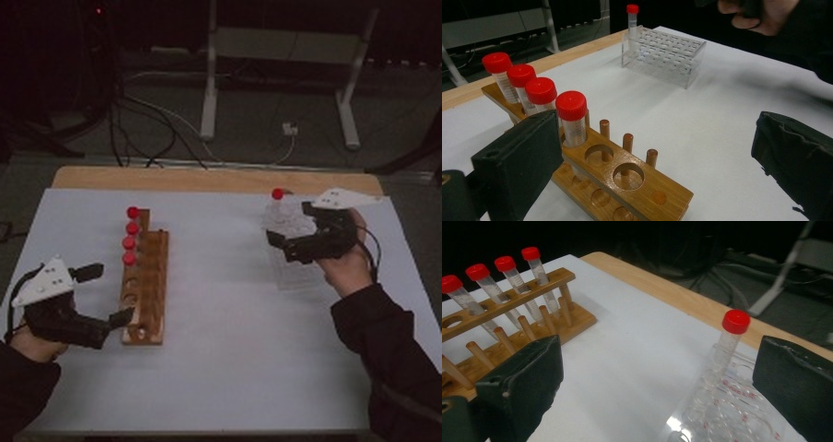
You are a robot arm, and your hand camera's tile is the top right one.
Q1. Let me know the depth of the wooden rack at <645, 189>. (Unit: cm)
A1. 14.0cm from the camera.

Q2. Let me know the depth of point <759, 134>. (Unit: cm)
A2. 8.2cm from the camera.

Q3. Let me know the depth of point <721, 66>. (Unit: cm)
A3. 48.4cm from the camera.

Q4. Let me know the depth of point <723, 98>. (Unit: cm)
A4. 38.0cm from the camera.

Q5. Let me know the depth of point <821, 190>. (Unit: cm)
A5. 6.0cm from the camera.

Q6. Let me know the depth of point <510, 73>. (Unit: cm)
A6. 15.9cm from the camera.

